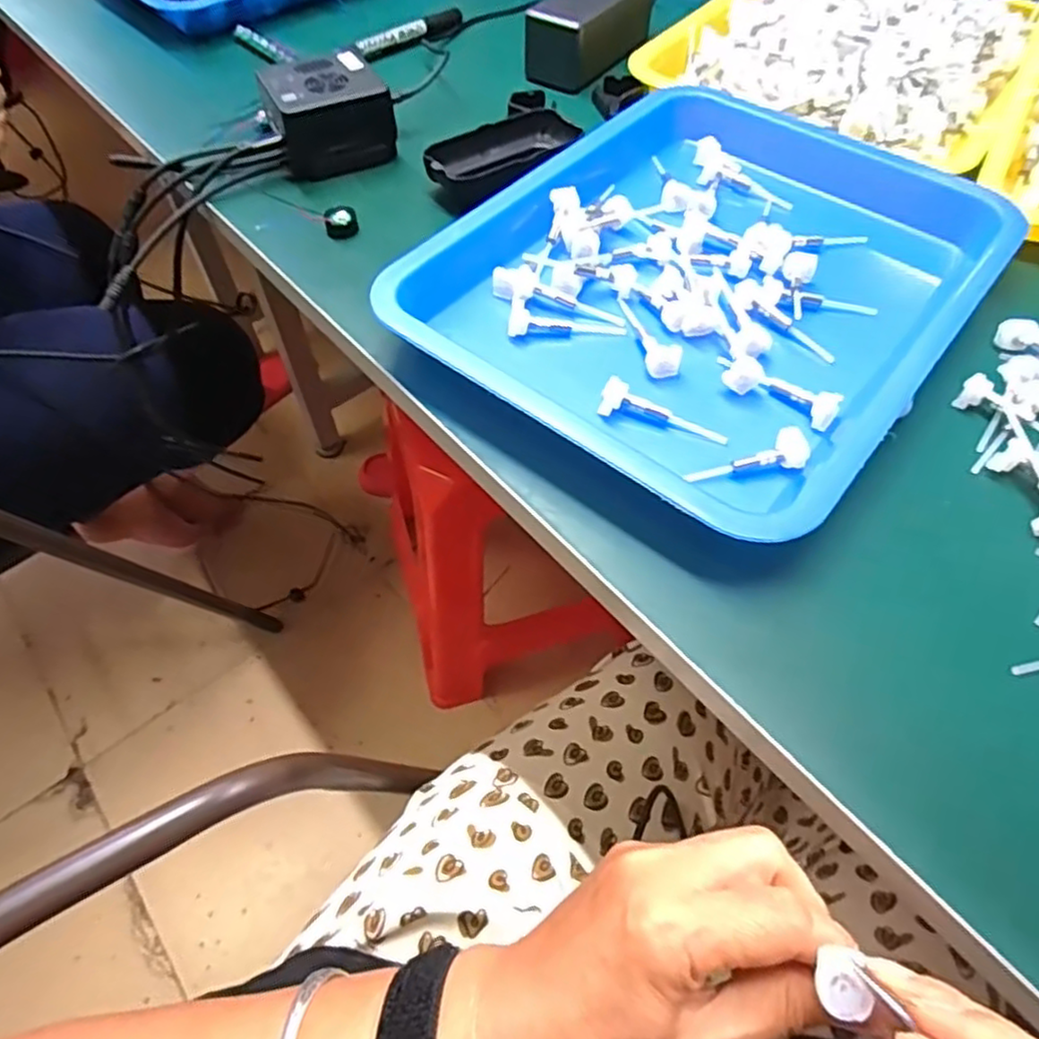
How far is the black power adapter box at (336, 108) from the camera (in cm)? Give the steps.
Edges: (271, 123), (390, 93)
Actual size across the line of sight ≈ 8.8 cm
Size in the image = sqrt((390 - 271)^2 + (123 - 93)^2) = 123 px
Focal length ≈ 680 px
Depth = focal length * actual size / size in the image = 680 * 8.8 / 123 = 48.7 cm
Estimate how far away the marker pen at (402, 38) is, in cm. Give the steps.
Edges: (358, 53), (463, 18)
Actual size across the line of sight ≈ 9.8 cm
Size in the image = sqrt((463 - 358)^2 + (53 - 18)^2) = 111 px
Depth = focal length * actual size / size in the image = 680 * 9.8 / 111 = 60.0 cm
